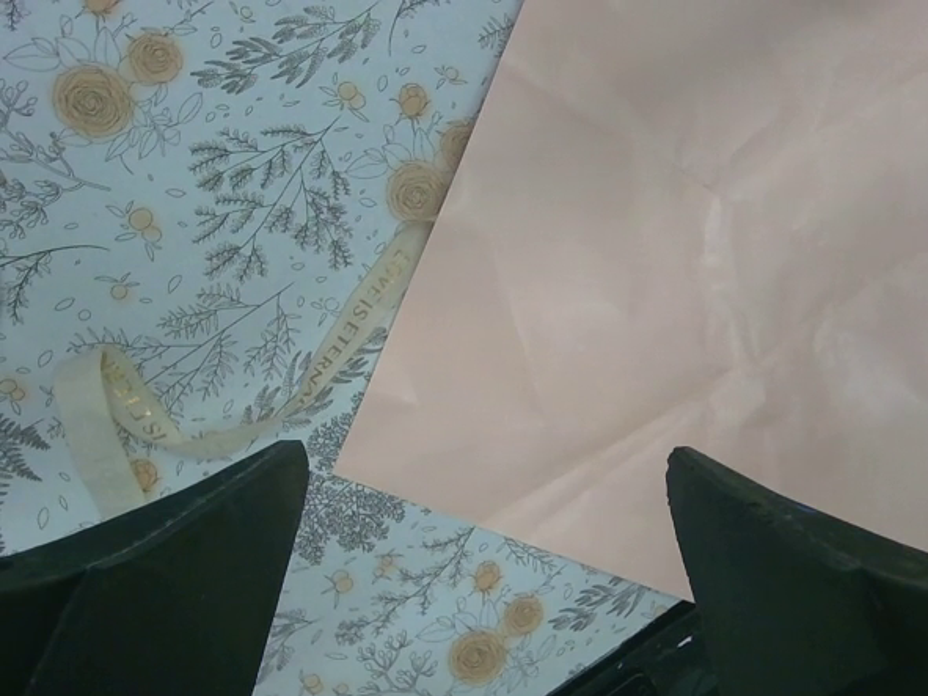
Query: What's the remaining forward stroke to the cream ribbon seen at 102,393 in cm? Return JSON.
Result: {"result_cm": 12.1}
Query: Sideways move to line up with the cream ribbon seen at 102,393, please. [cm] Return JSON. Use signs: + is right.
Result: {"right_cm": -20.6}
